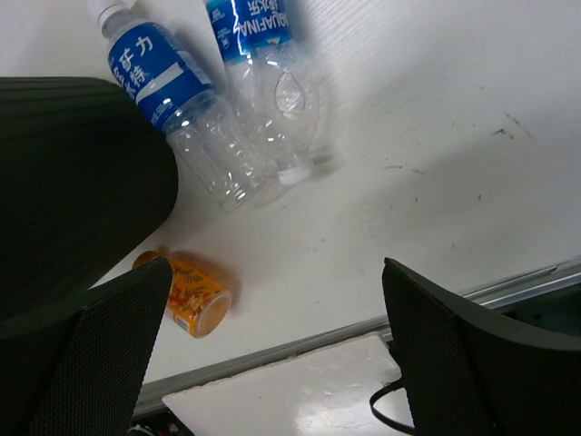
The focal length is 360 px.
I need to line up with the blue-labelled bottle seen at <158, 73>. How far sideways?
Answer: Left 9.9 centimeters.
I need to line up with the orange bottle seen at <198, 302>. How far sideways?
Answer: Left 9.2 centimeters.
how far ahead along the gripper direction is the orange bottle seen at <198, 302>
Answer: Roughly 9.1 centimeters.
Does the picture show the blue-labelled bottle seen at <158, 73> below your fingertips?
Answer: No.
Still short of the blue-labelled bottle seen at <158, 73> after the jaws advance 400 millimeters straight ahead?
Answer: No.
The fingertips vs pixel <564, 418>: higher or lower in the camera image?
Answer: Higher.
